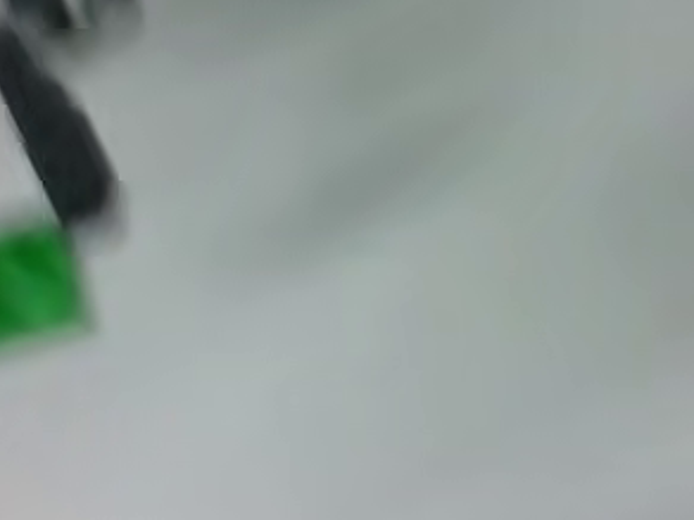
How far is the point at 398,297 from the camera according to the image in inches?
13.03

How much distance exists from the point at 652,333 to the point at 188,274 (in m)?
0.115

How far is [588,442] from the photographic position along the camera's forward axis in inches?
11.79

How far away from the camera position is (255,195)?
1.177 ft

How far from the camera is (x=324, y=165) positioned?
0.356 metres

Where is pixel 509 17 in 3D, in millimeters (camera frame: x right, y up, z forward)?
(41, 61, 359)

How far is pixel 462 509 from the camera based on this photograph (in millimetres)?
301

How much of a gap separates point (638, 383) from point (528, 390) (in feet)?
0.076

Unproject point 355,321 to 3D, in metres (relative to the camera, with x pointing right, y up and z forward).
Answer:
(0.002, -0.014, 0.332)

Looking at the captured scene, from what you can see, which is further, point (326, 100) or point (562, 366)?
point (326, 100)

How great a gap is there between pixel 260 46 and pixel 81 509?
0.130 m

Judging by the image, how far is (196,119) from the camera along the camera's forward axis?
0.377 m

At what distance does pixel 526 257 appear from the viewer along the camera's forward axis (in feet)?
1.067

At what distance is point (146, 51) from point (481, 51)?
3.80 inches

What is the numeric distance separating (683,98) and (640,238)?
0.038 m

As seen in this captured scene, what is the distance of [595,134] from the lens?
33.5 cm

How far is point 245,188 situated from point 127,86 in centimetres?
5.4

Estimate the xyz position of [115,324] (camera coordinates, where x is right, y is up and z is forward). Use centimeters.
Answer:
(-5.7, -1.6, 35.4)

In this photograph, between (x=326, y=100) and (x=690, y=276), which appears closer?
(x=690, y=276)

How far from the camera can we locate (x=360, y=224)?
1.128 ft

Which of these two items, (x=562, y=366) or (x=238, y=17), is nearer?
(x=562, y=366)
